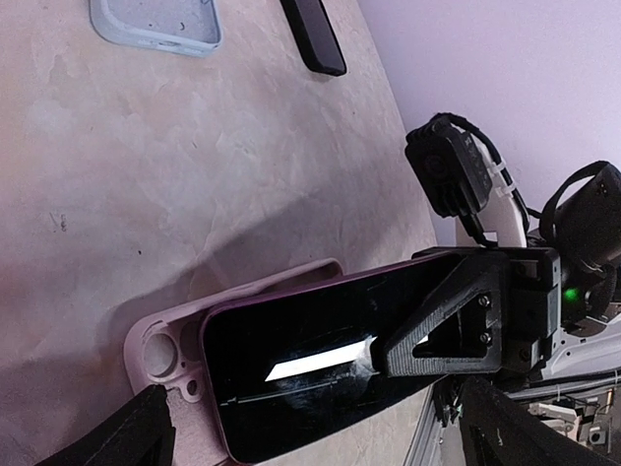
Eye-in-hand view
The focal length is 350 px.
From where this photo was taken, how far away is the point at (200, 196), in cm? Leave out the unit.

14.9

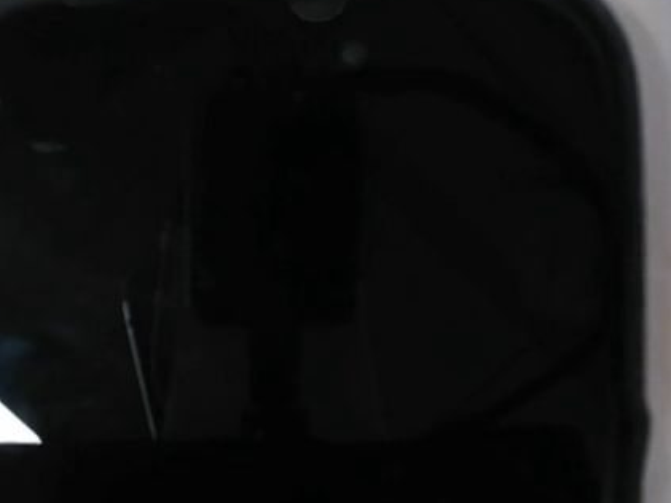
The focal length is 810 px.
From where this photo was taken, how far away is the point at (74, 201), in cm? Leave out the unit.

8.6

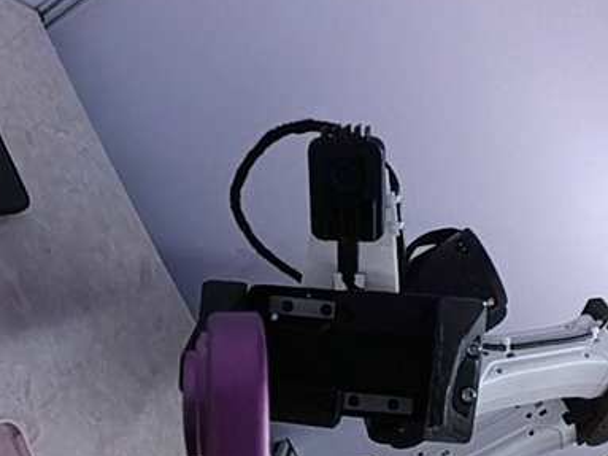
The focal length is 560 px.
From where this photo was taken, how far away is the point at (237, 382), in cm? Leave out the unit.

6.9

